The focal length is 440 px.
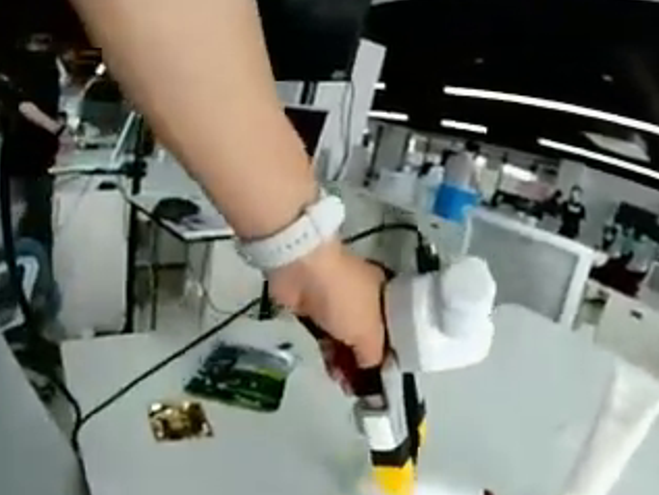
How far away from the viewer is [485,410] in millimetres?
559

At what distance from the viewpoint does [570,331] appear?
105.6 cm

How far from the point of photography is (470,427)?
0.506m

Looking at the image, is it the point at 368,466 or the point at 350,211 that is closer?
the point at 368,466

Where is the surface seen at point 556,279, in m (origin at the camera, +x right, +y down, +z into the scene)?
(0.678, 0.077, 1.200)

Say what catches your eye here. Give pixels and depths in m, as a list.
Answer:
- white wristband (287, 238): 0.256 m
- small dark card (242, 375): 0.533 m

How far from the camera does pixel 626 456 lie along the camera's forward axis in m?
0.293

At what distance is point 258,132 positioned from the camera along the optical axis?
9.33 inches

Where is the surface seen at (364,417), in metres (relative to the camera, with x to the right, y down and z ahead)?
(0.024, 0.121, 0.298)

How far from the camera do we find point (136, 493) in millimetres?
305

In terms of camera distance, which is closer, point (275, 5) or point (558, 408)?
point (558, 408)

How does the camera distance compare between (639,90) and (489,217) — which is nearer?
(489,217)

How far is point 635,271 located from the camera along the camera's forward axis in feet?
6.681

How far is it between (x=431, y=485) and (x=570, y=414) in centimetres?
38.6

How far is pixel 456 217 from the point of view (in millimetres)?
3059

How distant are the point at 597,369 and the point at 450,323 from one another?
30.45 inches

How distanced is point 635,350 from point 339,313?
2332 millimetres

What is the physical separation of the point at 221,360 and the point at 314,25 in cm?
59.6
